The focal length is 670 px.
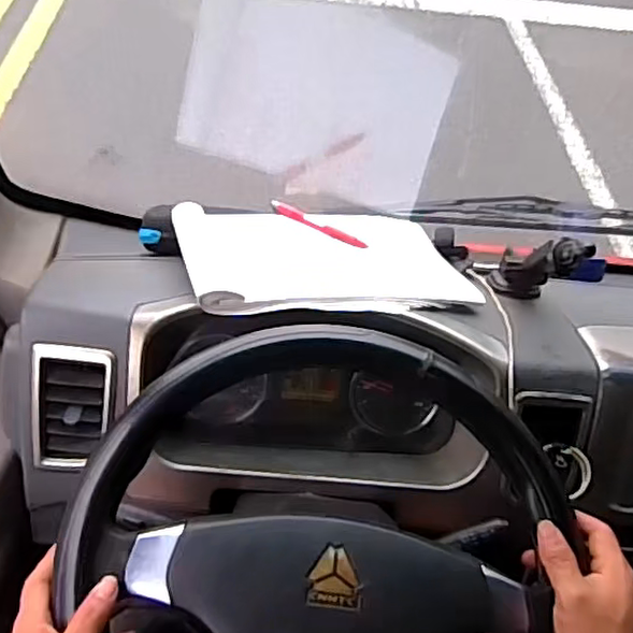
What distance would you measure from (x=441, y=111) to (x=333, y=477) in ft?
1.613

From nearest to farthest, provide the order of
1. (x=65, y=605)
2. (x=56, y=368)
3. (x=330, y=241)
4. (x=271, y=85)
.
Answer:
(x=65, y=605), (x=56, y=368), (x=330, y=241), (x=271, y=85)

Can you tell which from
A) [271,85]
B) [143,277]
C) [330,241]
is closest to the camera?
[143,277]

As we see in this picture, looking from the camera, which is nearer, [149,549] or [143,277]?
[149,549]

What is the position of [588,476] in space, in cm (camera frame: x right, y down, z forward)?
(27.3, 16.4, 66.8)

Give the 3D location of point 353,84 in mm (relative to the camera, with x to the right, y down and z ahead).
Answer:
(46, -296, 909)

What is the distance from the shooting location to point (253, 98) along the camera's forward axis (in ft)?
2.959

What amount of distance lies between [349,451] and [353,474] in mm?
31

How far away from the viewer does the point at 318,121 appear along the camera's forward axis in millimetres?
916

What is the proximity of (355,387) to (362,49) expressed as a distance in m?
0.441

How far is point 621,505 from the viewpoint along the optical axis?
0.693 m

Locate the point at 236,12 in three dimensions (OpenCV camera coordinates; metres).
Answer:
(-0.101, -0.375, 0.882)

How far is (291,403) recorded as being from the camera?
2.513 feet

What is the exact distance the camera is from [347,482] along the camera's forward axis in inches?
27.74

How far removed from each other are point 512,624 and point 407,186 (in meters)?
0.570

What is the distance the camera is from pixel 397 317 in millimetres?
687

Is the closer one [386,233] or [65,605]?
[65,605]

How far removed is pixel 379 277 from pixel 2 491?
47.1 cm

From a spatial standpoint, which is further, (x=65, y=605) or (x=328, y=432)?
(x=328, y=432)

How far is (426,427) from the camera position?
0.762 metres

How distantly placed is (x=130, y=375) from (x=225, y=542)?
0.210 metres

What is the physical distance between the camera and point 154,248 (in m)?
0.801

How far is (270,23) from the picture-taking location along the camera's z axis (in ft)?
2.927
